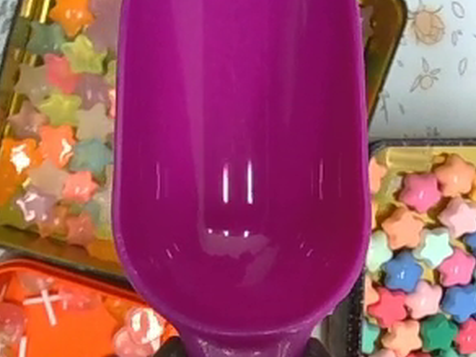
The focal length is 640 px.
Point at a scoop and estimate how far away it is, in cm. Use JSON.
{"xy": [242, 204], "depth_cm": 16.7}
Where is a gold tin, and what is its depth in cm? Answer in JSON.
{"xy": [375, 38], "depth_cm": 31.0}
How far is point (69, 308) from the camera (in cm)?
35.2
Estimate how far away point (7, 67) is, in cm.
28.7
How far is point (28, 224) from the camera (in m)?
0.330
